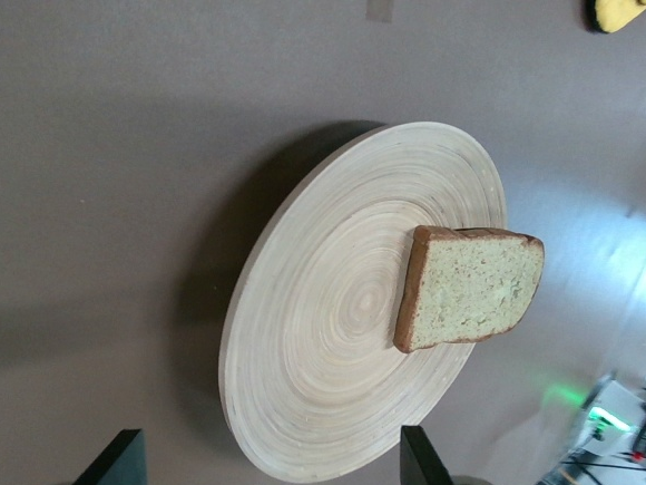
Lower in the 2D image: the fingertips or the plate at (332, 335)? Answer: The fingertips are lower in the 2D image.
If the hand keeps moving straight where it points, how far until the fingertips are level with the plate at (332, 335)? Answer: I'd say 18.3 cm.
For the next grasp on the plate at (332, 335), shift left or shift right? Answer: Hmm, right.
